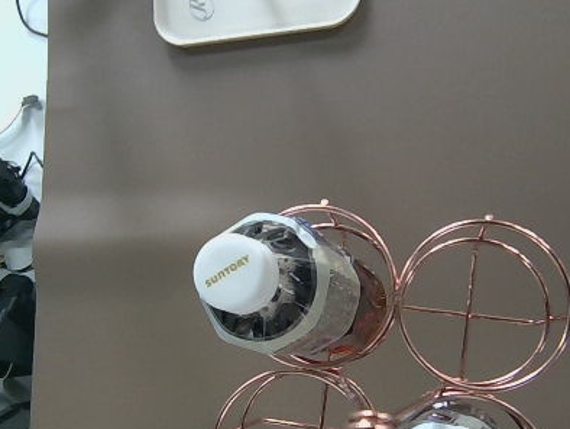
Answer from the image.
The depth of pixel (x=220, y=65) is 72 cm.
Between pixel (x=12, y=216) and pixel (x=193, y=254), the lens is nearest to pixel (x=193, y=254).
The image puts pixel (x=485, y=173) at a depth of 64 cm.
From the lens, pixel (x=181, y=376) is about 68 cm away.
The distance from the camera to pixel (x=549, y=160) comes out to 63 cm.
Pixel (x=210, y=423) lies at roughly 66 cm from the camera.
